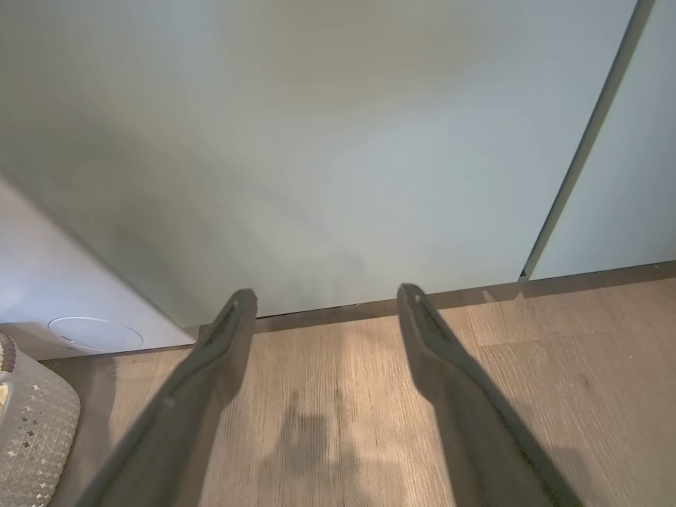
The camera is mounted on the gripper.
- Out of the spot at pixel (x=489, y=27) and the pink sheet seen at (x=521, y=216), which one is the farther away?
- not in the image
